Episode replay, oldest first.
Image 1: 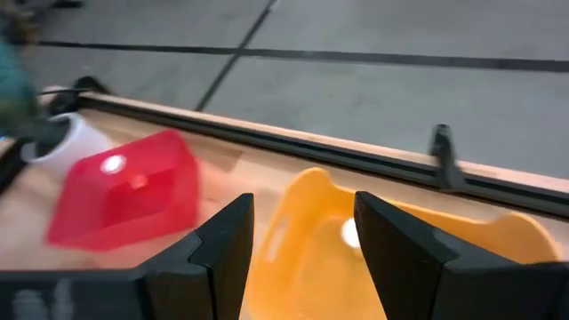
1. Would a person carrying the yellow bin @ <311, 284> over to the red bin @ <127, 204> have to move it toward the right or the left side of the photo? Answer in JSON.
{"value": "left"}
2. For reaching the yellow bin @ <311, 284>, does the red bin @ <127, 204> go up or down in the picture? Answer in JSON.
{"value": "down"}
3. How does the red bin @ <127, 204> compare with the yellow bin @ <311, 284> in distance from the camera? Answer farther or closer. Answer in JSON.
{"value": "farther"}
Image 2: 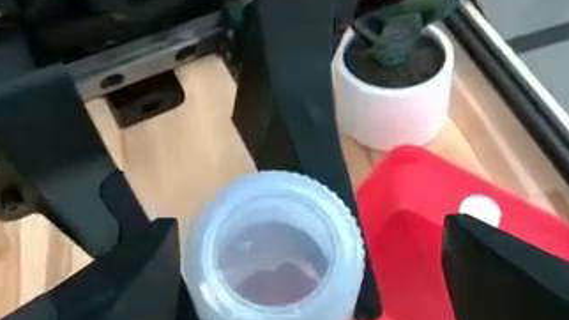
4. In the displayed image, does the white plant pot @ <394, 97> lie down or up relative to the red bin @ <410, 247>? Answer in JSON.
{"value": "up"}
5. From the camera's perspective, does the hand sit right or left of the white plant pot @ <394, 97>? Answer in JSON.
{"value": "left"}
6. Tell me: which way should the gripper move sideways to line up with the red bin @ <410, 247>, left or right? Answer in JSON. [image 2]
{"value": "right"}
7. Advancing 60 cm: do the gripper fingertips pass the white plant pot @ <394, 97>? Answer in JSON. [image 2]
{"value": true}
